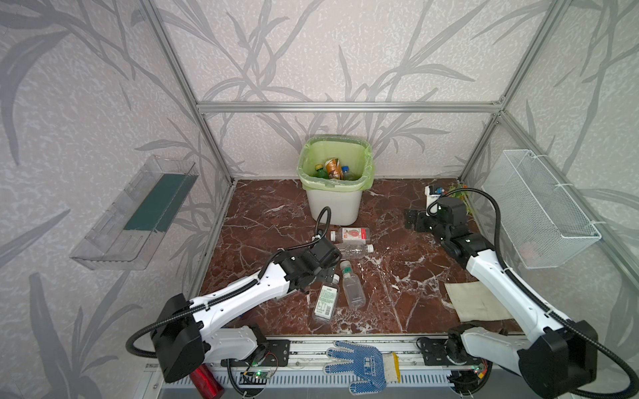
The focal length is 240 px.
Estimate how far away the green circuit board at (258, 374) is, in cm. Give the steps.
Opposite edges: (246, 374), (271, 374)
Physical size ≈ 7.6 cm
Apparent size = 271 - 246 = 25 px
Distance = focal length · physical size / apparent size = 240 · 7.6 / 25 = 73.0 cm
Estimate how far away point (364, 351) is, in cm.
75.1
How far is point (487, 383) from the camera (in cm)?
70.0
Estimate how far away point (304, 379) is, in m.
0.711
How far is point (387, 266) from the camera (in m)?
0.942
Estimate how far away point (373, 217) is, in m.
1.094
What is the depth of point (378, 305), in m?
0.849
